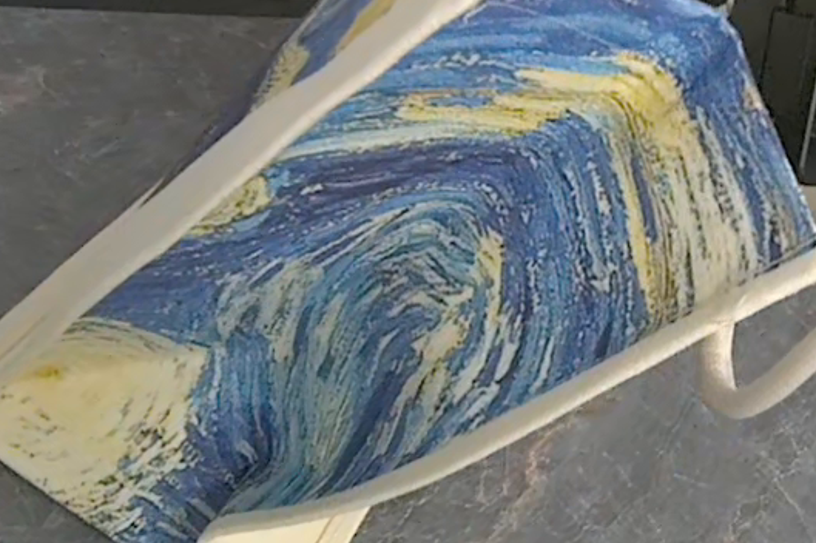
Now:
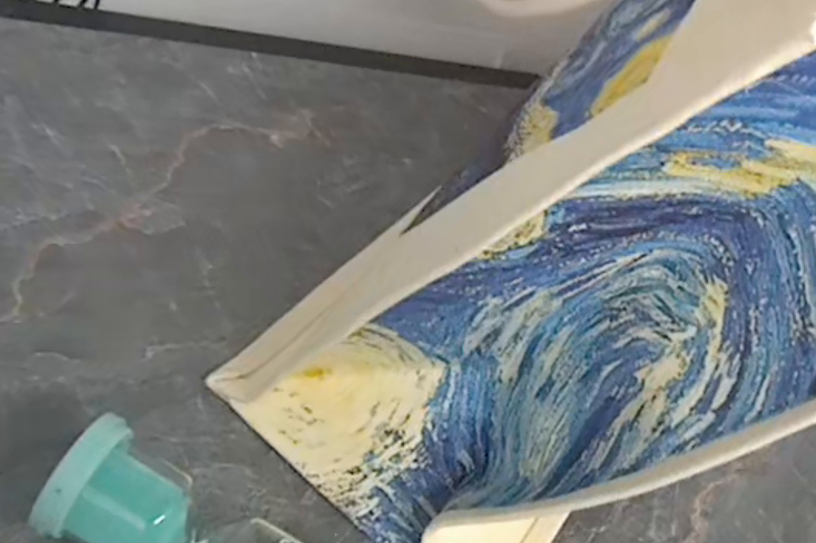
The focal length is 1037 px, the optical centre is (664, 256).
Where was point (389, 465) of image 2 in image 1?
[150, 469]
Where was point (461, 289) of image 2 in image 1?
[190, 269]
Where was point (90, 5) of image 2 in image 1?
out of view
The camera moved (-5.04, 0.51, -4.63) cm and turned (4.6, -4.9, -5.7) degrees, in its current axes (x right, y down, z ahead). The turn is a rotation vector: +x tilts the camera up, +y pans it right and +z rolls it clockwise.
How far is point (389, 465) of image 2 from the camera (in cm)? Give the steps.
Match in image 1: (150, 469)
Lens distortion: small, but non-square pixels can throw off triangulation
Depth ≈ 44.0 cm
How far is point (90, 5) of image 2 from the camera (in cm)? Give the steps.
Match in image 1: out of view, so can't triangulate
Depth ≈ 55.7 cm
